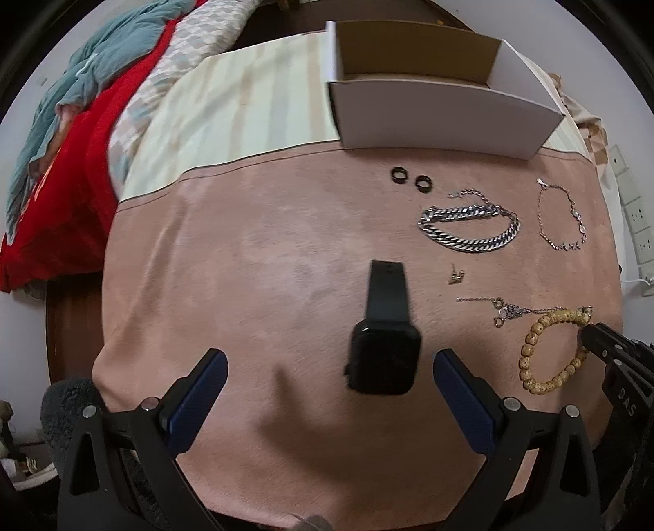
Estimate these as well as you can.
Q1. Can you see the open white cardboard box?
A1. Yes

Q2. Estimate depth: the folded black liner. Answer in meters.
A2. Not found

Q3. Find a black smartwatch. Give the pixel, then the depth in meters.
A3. [384, 360], 0.107 m

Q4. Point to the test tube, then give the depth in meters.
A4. Not in the image

